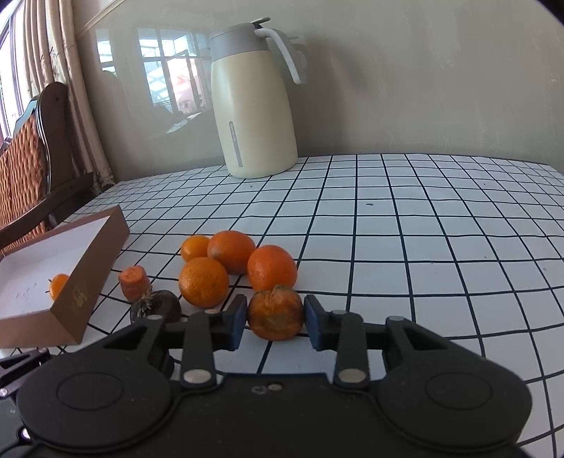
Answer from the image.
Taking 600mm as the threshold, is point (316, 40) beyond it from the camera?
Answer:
no
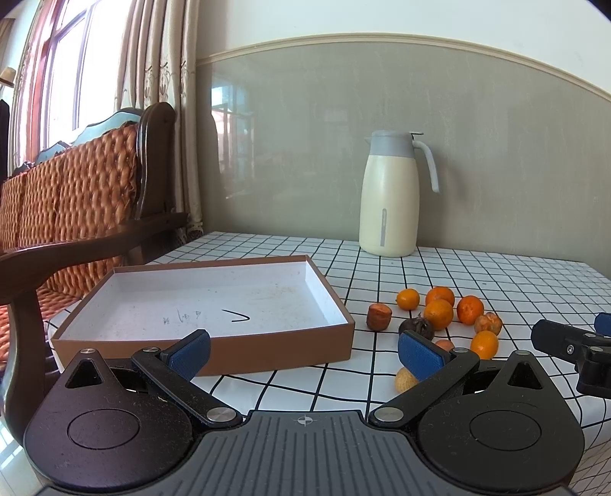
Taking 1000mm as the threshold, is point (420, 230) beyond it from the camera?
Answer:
no
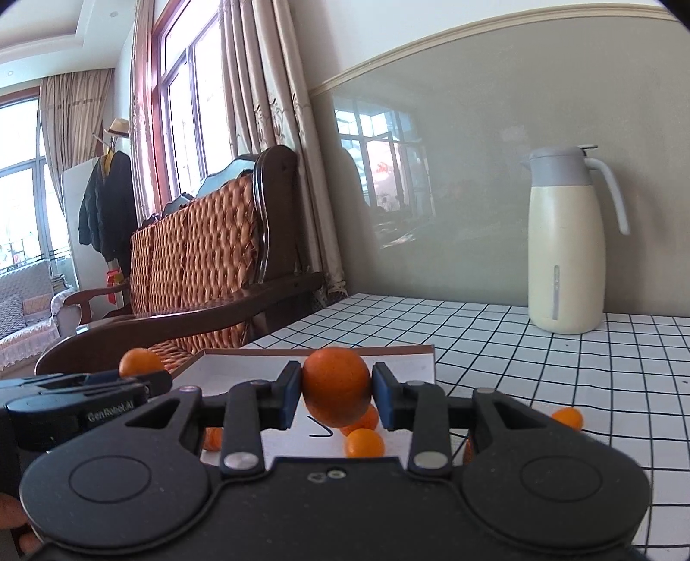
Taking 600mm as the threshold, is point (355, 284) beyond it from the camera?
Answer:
yes
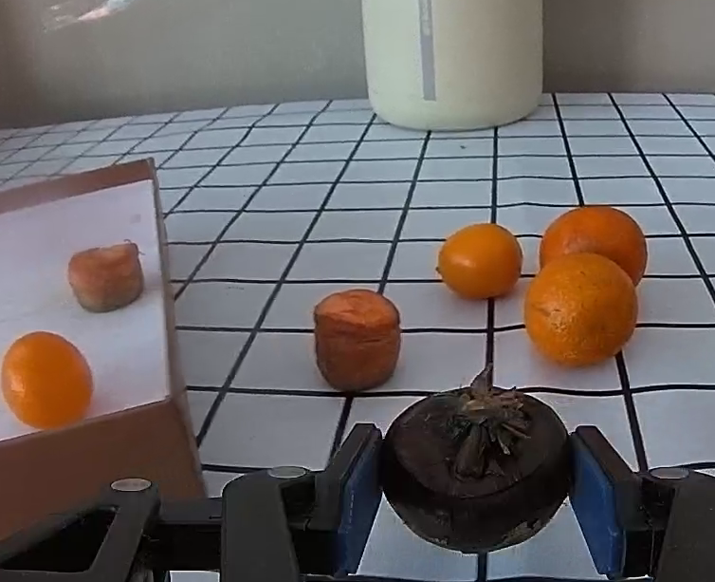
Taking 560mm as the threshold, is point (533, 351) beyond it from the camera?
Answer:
no
